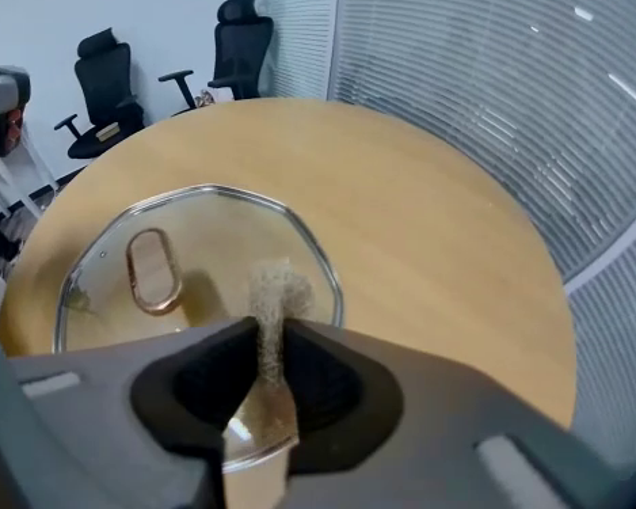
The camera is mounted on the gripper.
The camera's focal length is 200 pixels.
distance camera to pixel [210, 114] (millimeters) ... 403
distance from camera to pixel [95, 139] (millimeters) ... 714
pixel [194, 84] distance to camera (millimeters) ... 1143
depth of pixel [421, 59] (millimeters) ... 443
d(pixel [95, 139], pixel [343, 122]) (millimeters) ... 1590
